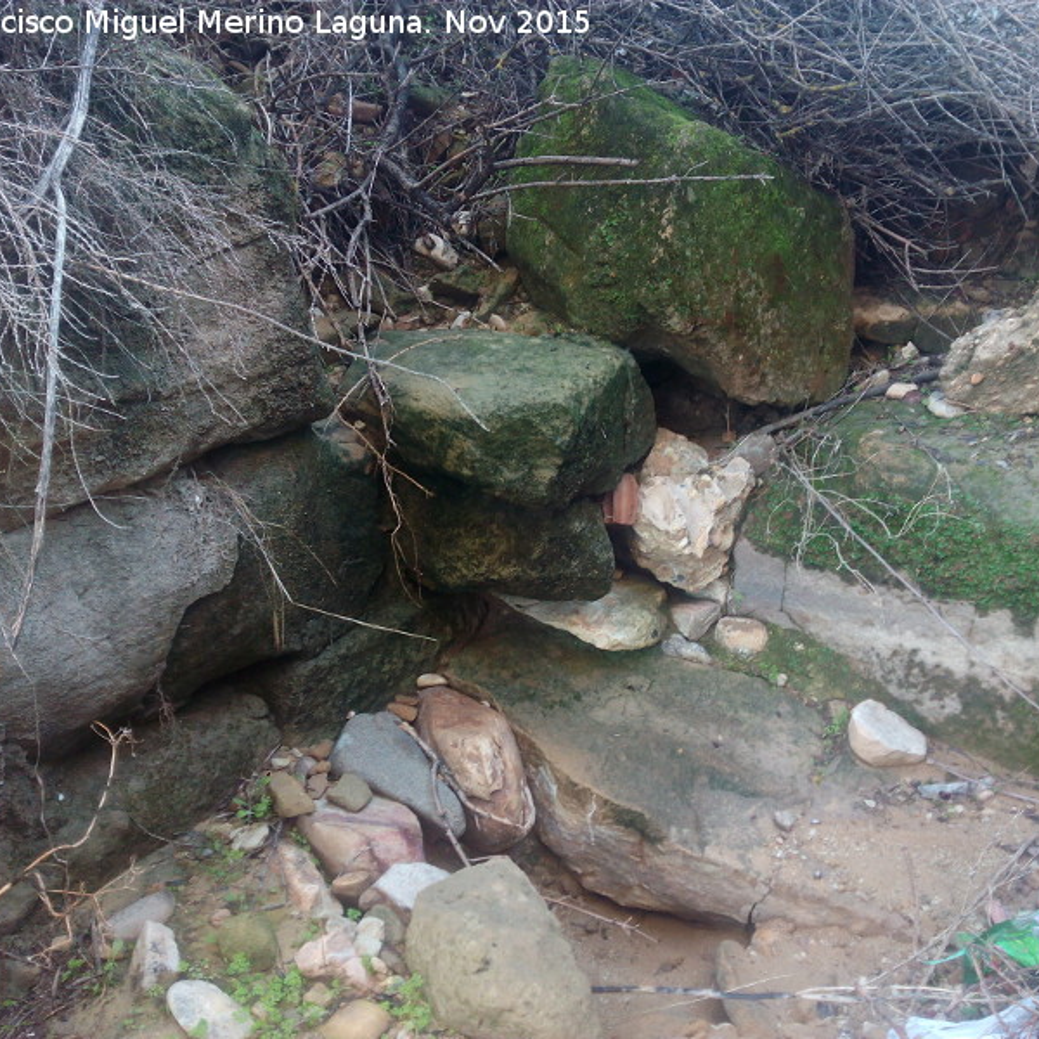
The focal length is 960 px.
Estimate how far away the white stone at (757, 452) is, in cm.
369.5
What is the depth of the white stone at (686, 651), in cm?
356.1
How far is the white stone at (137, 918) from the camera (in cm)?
259.4
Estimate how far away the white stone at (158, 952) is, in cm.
243.2
